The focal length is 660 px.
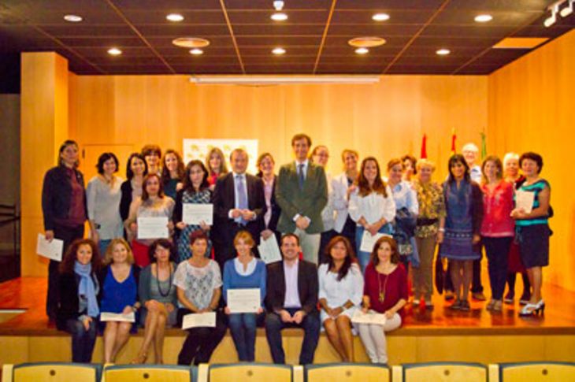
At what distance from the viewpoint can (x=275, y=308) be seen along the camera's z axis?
18.5 feet

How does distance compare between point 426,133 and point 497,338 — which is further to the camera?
point 426,133

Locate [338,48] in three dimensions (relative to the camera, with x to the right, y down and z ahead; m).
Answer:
(0.69, -1.93, 8.91)

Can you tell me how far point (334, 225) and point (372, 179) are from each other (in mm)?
606

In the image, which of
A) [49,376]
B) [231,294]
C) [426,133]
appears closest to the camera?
[49,376]

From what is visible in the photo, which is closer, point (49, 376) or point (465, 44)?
point (49, 376)

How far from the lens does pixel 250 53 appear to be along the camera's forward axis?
931 cm

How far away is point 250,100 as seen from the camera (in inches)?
439

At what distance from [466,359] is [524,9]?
379 cm

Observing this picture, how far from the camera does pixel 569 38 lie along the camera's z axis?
810 centimetres

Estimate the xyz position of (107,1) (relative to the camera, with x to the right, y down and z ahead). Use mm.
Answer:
(-1846, -1939, 6746)

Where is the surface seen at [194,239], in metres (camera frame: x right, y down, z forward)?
(-0.79, 0.41, 5.55)

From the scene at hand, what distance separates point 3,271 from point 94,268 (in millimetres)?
4617

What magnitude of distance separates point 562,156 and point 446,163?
2872mm

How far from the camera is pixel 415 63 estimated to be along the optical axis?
32.9 ft

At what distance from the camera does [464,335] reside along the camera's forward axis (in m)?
5.82

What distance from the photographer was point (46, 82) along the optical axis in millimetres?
9289

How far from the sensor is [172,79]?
36.3 ft

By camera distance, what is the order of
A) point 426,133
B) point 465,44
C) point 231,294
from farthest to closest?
point 426,133, point 465,44, point 231,294

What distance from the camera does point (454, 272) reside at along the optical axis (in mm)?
6465

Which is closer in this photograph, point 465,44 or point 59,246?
point 59,246

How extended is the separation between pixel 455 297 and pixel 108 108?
687cm

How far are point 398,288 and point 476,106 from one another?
249 inches
